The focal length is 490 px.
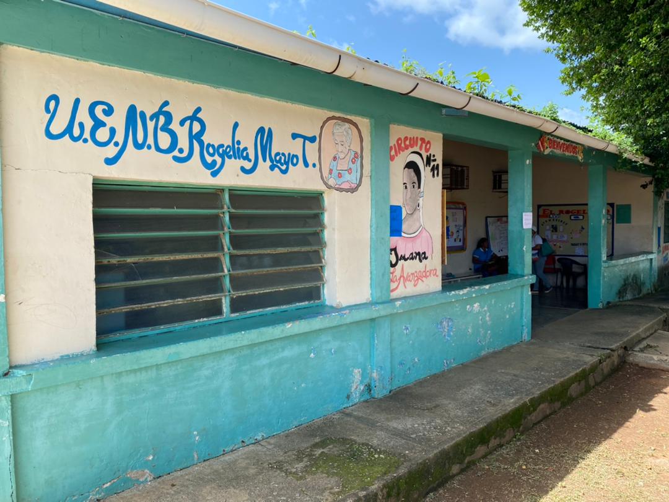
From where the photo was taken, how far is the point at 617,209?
1130 centimetres

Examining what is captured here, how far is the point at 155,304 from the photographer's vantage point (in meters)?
3.39

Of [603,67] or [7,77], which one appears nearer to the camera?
[7,77]

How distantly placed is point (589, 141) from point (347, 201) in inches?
185

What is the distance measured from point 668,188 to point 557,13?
4754mm

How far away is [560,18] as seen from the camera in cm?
854

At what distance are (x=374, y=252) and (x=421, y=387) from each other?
4.89ft

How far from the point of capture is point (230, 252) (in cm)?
378

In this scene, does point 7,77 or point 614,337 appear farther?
point 614,337

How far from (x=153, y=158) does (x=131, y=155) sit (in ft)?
0.47

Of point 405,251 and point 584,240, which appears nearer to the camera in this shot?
point 405,251

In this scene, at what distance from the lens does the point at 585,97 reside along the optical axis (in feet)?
30.1

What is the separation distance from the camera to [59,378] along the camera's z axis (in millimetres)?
2727

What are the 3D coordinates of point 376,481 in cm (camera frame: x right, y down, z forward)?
(27, 149, 317)

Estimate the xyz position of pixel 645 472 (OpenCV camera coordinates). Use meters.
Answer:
(2.46, 1.76, 3.89)

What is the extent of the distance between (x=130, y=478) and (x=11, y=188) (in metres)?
1.88

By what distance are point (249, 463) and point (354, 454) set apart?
75 cm

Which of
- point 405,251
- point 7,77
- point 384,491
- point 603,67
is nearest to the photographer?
point 7,77

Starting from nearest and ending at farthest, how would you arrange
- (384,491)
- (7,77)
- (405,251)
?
(7,77) < (384,491) < (405,251)

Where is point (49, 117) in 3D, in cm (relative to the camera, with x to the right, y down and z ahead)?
(-160, -75, 277)

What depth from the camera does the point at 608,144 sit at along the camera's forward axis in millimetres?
7723

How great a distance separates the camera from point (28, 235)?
271 cm

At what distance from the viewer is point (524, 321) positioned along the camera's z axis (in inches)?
273
